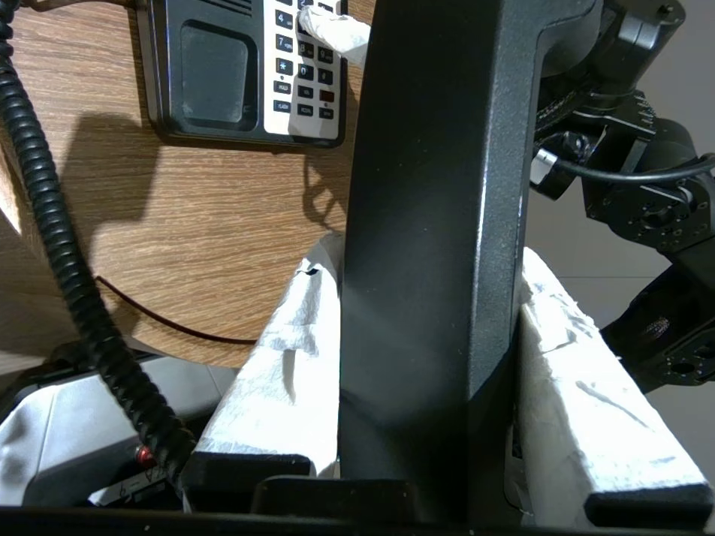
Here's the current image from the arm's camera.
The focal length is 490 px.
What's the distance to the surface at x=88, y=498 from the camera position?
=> 57.3 centimeters
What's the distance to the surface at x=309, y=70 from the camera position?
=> 33.9 centimeters
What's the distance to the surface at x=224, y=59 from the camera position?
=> 30.2 centimeters
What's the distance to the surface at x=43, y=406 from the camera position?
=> 54.6 centimeters
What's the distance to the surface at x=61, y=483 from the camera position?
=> 55.5 centimeters
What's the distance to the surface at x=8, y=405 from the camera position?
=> 52.7 centimeters
